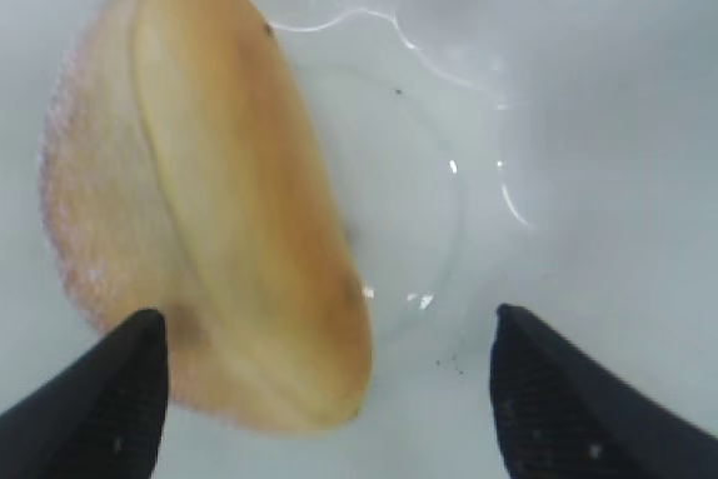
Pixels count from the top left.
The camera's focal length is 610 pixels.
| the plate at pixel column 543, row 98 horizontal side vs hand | right |
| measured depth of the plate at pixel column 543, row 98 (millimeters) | 183 |
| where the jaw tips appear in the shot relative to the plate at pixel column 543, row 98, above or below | below |
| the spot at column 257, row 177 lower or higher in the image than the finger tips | higher |
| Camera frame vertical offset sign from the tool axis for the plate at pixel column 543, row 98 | up |
